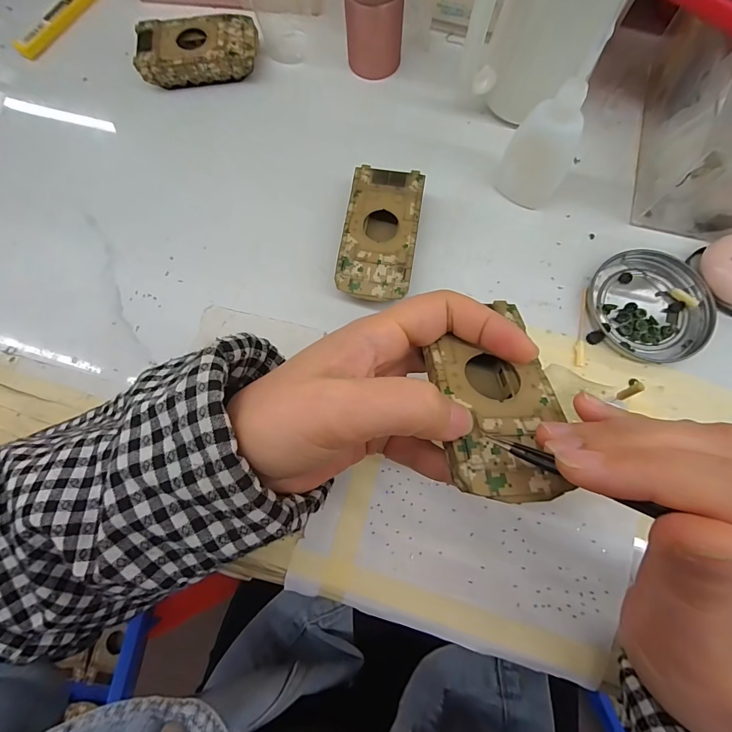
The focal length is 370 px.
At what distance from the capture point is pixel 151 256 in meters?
0.277

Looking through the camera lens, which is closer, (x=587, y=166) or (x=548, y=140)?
(x=548, y=140)

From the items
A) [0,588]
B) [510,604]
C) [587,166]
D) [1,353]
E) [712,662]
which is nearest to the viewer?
[712,662]

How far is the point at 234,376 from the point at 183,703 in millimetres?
163

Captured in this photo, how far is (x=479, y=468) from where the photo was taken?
14.1 cm

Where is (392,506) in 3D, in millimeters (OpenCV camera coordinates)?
(17, 87, 232)

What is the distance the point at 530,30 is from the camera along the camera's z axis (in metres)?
0.248

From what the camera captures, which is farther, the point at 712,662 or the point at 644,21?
the point at 644,21

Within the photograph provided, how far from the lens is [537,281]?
269 millimetres

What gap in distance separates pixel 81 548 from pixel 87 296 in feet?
0.640

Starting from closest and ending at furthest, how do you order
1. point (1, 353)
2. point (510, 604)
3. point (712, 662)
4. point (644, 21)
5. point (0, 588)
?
point (712, 662), point (0, 588), point (510, 604), point (1, 353), point (644, 21)

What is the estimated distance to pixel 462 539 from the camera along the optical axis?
0.747 ft

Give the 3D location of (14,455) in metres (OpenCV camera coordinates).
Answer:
(-0.166, 0.042, 0.175)

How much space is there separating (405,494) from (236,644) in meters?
0.290

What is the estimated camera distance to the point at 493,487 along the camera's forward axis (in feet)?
0.453

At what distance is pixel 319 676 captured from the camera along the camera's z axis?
10.79 inches

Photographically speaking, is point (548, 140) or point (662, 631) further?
point (548, 140)

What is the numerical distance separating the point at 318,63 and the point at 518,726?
2.029ft

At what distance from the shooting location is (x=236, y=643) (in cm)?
37.7

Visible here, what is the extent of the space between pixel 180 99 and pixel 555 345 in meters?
0.368

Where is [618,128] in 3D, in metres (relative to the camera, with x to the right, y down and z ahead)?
(0.199, -0.187, 0.295)

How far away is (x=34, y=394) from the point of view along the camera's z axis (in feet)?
0.832

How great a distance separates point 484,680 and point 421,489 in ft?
0.860
